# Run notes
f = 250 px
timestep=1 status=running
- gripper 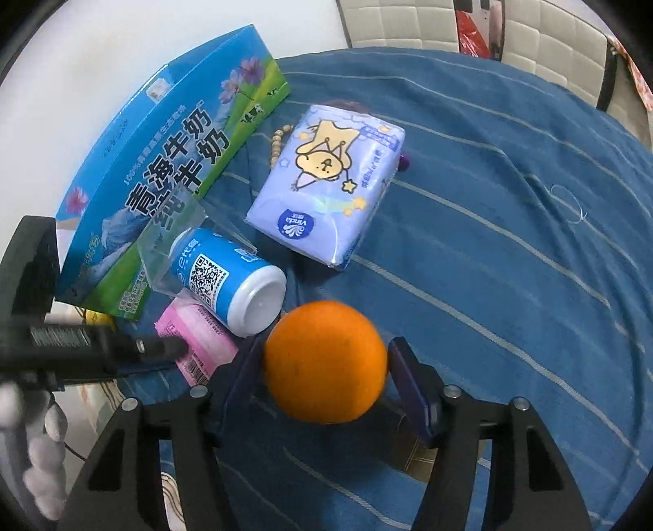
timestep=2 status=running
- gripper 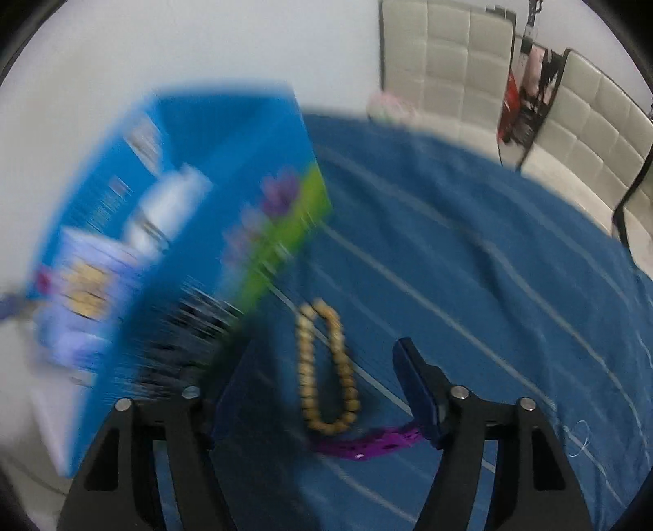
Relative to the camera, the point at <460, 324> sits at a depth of 153 mm.
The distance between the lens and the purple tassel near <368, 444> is 134 mm.
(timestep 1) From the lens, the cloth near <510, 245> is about 132 mm away.
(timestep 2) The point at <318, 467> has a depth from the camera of 135 mm.
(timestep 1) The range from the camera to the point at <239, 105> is 205 mm.
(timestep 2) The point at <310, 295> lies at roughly 180 mm from the camera.
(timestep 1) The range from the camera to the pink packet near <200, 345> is 154 mm.
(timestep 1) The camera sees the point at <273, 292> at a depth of 152 mm.
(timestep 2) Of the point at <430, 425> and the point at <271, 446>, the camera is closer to the point at <430, 425>.
